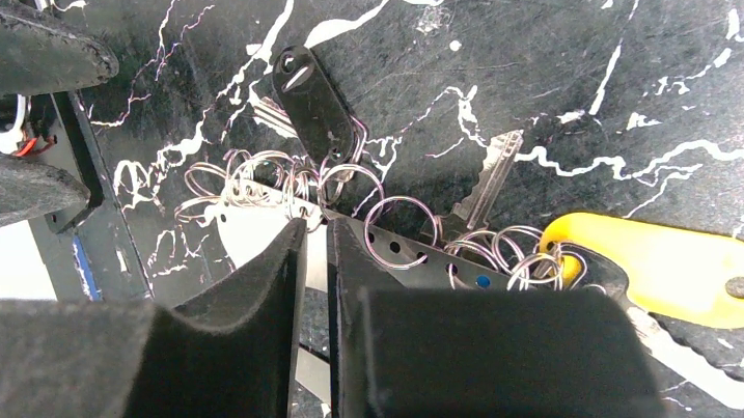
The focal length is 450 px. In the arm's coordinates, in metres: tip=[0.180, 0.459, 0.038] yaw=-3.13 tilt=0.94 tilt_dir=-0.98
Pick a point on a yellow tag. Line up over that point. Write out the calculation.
Yellow tag: pixel (681, 262)
Where the gripper would land: (346, 216)
Error right in the image ≈ 0.098 m
Error up in the image ≈ 0.002 m
Image right, in the arm's axes = (cos(yaw), sin(yaw)) = (cos(-3.13), sin(-3.13)) = (-1.000, -0.012)
Image up, in the arm's axes = (-sin(yaw), cos(yaw)) = (0.012, -1.000)
Move = error right × image right + error up × image up = 0.098 × (-1.000, -0.012) + 0.002 × (0.012, -1.000) = (-0.098, -0.003) m
New position = tip + move = (0.180, 0.459) + (-0.098, -0.003) = (0.082, 0.456) m
Length of the move = √((-0.098)² + (-0.003)²) = 0.098 m
Already lined up (within 0.02 m)? 0.098 ≥ 0.02, so no
